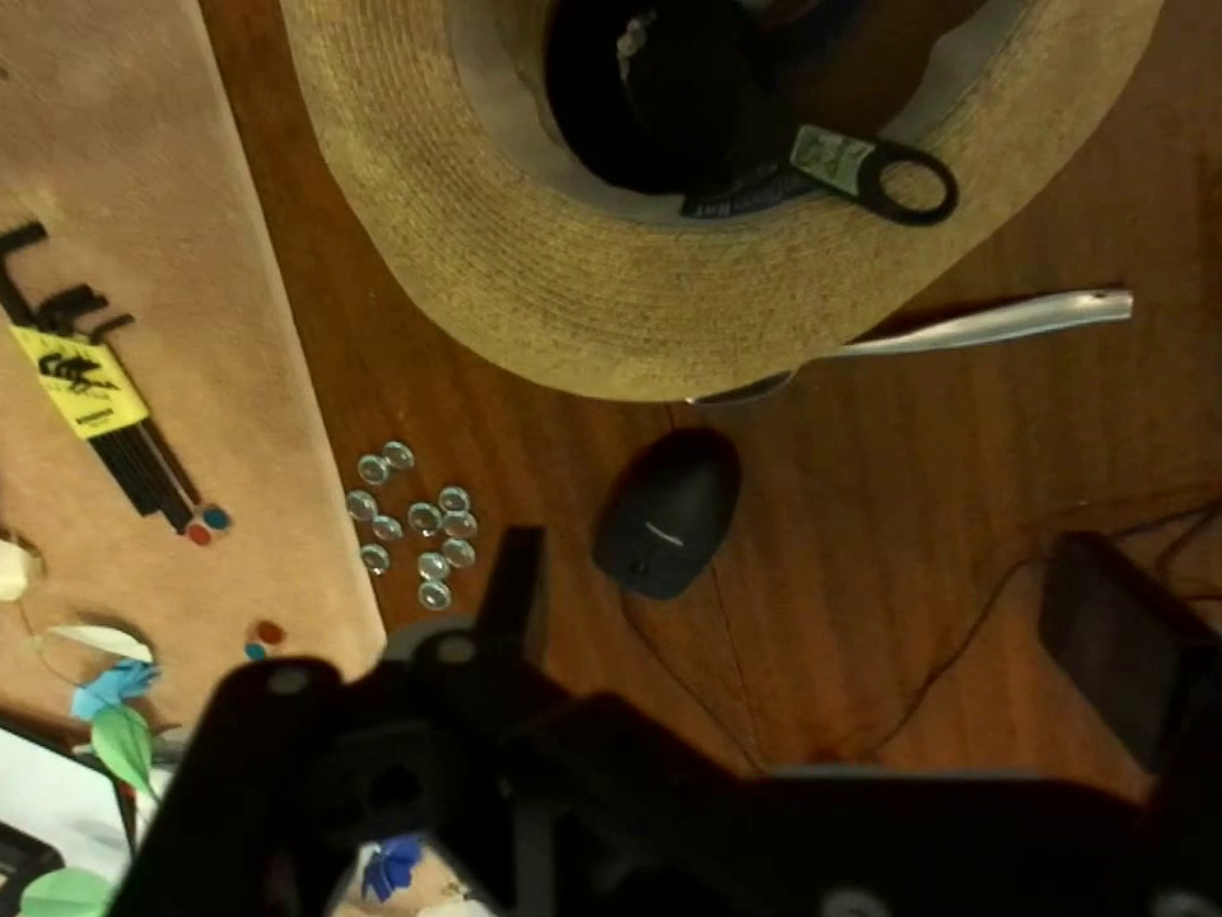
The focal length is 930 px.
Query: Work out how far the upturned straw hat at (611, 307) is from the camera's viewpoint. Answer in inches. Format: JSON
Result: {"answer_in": 13.5}
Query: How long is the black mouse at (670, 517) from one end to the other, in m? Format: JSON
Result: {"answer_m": 0.105}
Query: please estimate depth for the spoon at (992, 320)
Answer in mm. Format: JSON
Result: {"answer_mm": 431}
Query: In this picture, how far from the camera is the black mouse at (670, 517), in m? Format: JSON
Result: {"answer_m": 0.485}
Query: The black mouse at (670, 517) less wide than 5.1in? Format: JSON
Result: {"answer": true}
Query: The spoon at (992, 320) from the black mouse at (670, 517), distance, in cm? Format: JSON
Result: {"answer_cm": 18.2}
